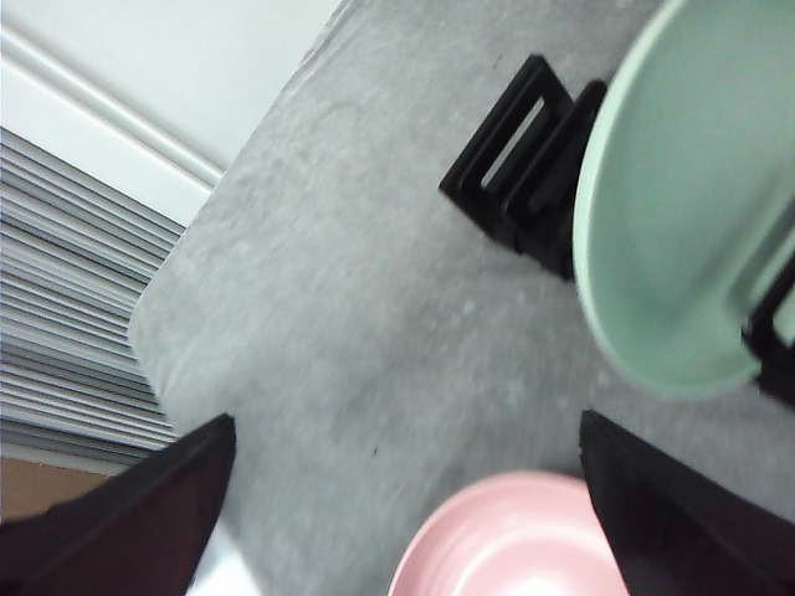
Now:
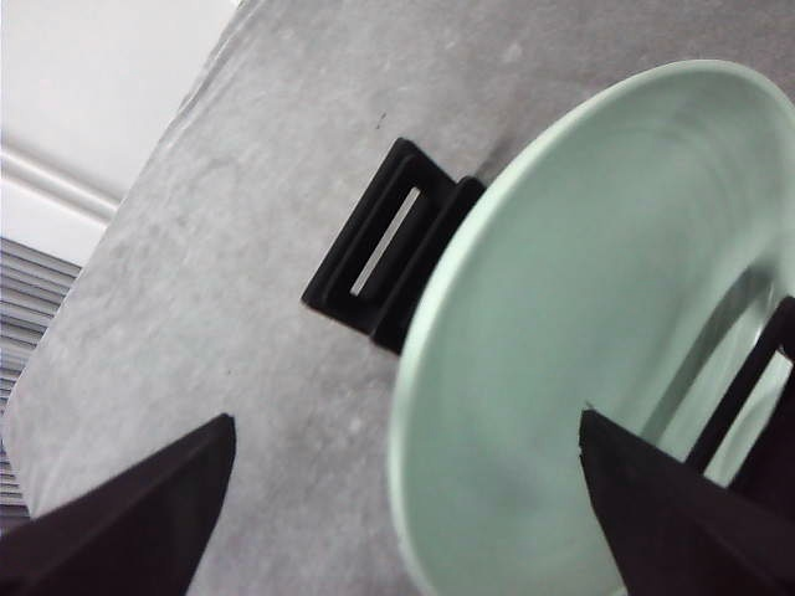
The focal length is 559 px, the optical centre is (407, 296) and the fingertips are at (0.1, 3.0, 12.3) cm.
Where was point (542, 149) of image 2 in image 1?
out of view
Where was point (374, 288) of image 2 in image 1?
[501, 181]
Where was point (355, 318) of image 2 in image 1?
[480, 210]
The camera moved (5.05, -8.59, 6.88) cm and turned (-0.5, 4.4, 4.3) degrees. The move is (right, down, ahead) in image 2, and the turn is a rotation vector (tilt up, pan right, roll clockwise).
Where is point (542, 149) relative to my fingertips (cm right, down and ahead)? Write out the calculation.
Same point in image 1: out of view, so can't triangulate
Depth by eye ≈ 13.9 cm
Right of the camera = (x − centre x) × depth / focal length = (542 − 407) × 13.9 / 559 = 3.4 cm
Down from the camera = (y − centre y) × depth / focal length = (149 − 296) × 13.9 / 559 = -3.7 cm
From the fingertips = (right, down, depth) − fingertips = (3.4, -3.7, 13.9) − (0.1, 3.0, 12.3) = (3.3, -6.7, 1.6) cm
Between the fingers? no
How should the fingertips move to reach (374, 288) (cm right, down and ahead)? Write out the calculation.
Same point in image 1: (501, 181)
Lens distortion: small
With the camera's turn undone = (501, 181) rotated by (0.5, -4.4, -4.3) degrees = (449, 172)
Parallax in y = 172 − 288 = -116 px
Pixels from centre = 172 − 296 = -124 px
Depth = (focal length × move down − pixels from centre × move ahead) / parallax = (559 × (-8.59) − (-124) × 6.88) / (-116) = (-4801.81 − (-853.12)) / (-116) = -3948.69 / (-116) = 34.0 cm
Right of the camera = (x − centre x) × depth / focal length = (374 − 407) × 34.0 / 559 = -2.0 cm
Down from the camera = (y − centre y) × depth / focal length = (288 − 296) × 34.0 / 559 = -0.5 cm
From the fingertips = (right, down, depth) − fingertips = (-2.0, -0.5, 34.0) − (0.1, 3.0, 12.3) = (-2.1, -3.5, 21.7) cm
Between the fingers? no
